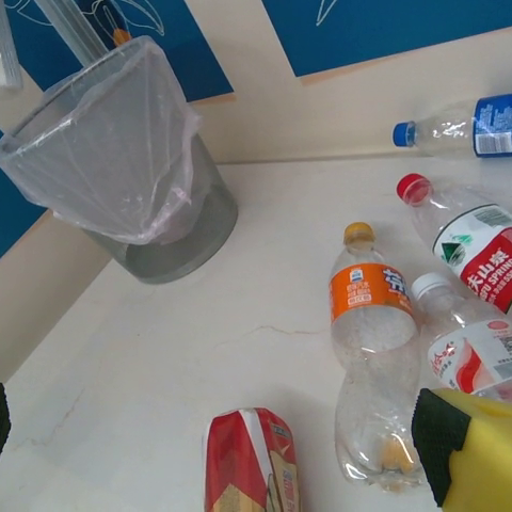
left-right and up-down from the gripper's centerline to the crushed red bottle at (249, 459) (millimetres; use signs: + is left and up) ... -30, -204
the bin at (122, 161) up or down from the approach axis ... down
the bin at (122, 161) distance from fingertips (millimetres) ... 438
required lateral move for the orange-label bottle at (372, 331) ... right
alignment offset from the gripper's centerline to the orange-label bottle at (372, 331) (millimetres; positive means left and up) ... -132, -134
